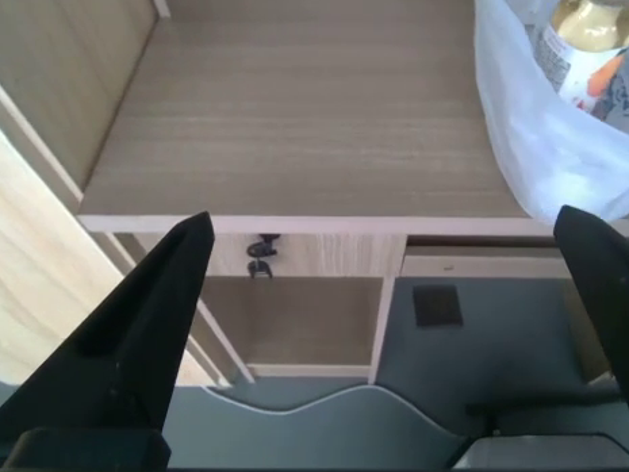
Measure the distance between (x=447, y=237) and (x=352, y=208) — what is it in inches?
5.66

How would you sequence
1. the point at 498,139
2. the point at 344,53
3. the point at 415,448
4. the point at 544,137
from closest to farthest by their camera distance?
1. the point at 544,137
2. the point at 498,139
3. the point at 344,53
4. the point at 415,448

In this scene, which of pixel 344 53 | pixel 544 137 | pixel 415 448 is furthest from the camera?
pixel 415 448

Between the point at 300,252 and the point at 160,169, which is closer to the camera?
the point at 160,169

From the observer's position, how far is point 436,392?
1005 millimetres

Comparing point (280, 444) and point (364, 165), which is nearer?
point (364, 165)

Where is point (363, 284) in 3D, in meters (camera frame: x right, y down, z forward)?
(0.113, 0.114, 1.032)

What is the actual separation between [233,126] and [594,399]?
3.265ft

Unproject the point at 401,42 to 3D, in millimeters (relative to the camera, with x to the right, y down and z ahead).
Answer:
(110, -244, 569)

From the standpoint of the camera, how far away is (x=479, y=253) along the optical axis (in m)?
0.498

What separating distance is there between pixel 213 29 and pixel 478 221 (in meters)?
0.422

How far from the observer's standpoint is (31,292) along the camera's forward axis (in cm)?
60.6

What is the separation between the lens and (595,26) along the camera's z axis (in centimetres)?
34.0

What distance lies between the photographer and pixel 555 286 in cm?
114.6

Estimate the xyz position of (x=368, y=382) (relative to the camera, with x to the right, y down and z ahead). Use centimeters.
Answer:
(12.4, 33.3, 101.2)

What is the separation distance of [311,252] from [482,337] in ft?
2.440

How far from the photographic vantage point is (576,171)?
1.102 ft

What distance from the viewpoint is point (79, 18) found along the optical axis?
0.450 metres

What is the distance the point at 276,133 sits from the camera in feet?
1.587

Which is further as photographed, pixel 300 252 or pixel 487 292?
pixel 487 292

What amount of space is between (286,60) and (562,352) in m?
0.934

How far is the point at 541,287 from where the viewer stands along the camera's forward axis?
114.5cm

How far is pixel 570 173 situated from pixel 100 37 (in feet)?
1.552
